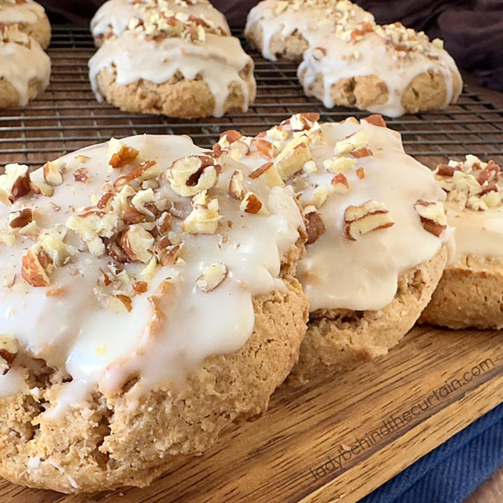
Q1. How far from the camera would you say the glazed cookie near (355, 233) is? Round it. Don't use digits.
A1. twenty-five centimetres

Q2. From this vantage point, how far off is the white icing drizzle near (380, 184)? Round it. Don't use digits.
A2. twenty-six centimetres

